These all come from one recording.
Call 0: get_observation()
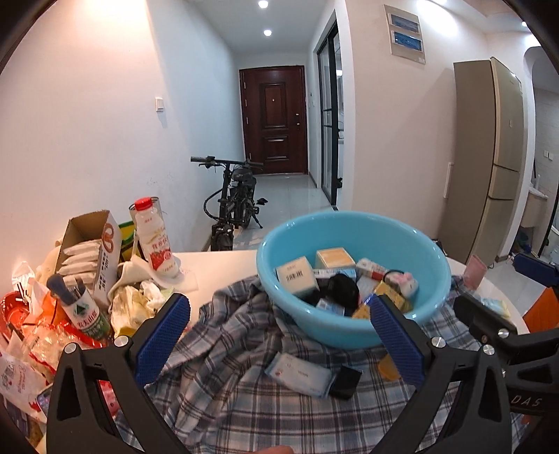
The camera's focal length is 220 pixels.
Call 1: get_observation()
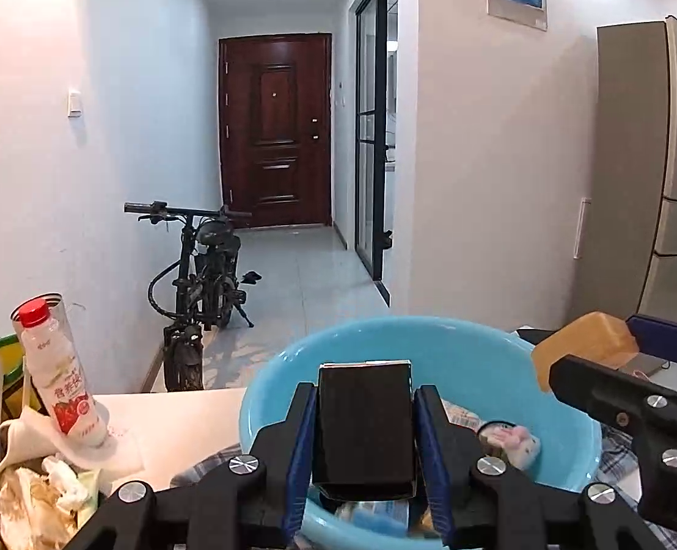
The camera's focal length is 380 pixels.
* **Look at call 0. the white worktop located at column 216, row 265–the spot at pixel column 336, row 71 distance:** 242.2 cm
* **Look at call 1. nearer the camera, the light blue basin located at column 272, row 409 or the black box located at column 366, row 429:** the black box
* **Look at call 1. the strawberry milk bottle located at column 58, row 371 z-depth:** 31.6 cm
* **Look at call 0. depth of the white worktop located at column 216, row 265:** 49.4 cm
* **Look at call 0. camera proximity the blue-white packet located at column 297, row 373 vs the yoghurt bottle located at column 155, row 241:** the blue-white packet
